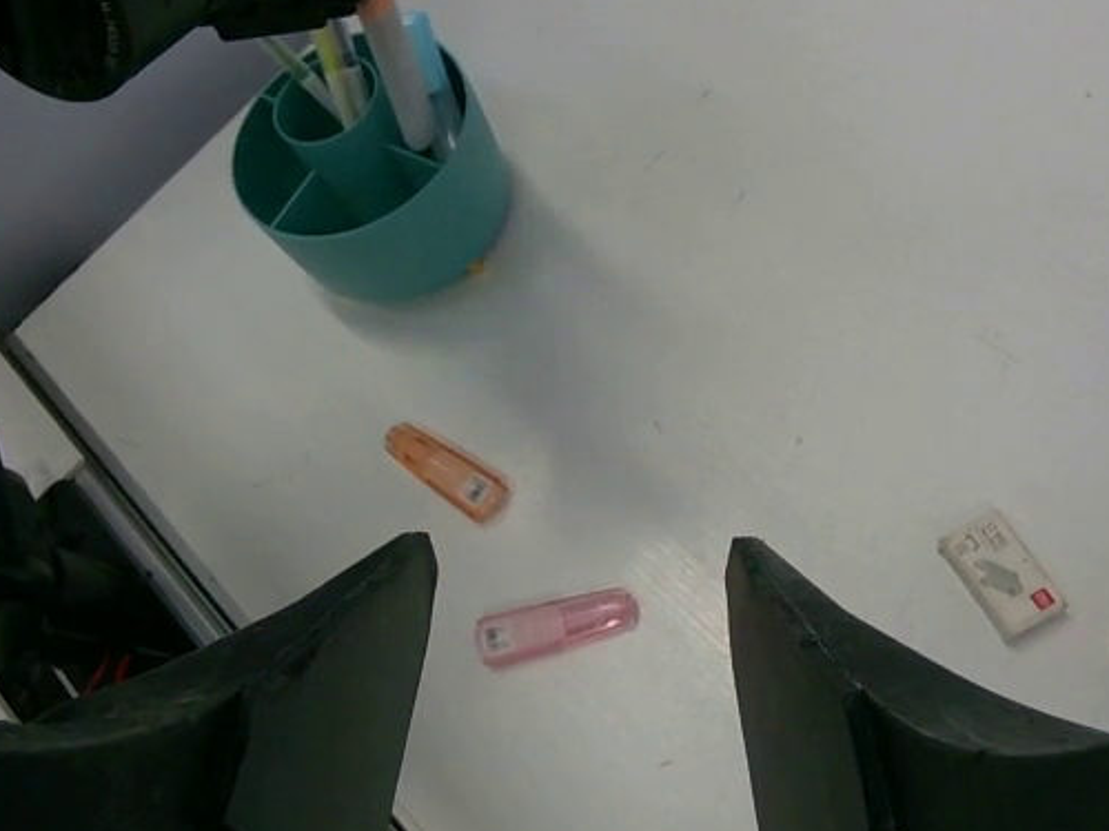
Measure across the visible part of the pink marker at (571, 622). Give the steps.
True span ≈ 8.6 cm
Endpoints: (476, 647), (637, 606)
Span in pixels = √((637 − 476)² + (647 − 606)²) = 166 px
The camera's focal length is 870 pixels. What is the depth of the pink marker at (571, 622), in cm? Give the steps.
Distance from the camera = focal length × true span / span in pixels = 870 × 8.6 / 166 = 45.1 cm
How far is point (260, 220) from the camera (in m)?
0.503
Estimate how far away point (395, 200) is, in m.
0.512
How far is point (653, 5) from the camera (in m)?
0.604
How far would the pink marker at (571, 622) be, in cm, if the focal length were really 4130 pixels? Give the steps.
Distance from the camera = focal length × true span / span in pixels = 4130 × 8.6 / 166 = 214.0 cm
